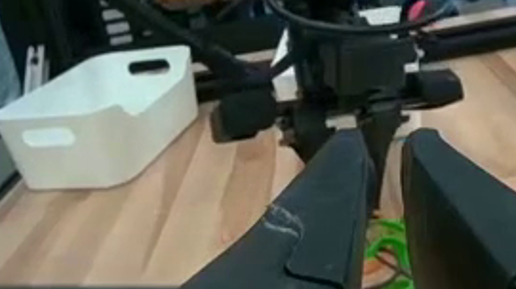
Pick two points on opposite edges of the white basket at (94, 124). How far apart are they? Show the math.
True span ≈ 19.5 cm
Opposite edges: (17, 167), (191, 76)
Span in the image = √((191 − 17)² + (167 − 76)²) = 196 px
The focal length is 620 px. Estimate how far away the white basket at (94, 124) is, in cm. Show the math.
Depth = focal length × true span / span in the image = 620 × 19.5 / 196 = 61.7 cm
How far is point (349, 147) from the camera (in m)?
0.096
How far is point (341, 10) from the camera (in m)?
0.427
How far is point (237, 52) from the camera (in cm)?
100.8
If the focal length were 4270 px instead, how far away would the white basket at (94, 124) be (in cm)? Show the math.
Depth = focal length × true span / span in the image = 4270 × 19.5 / 196 = 424.8 cm
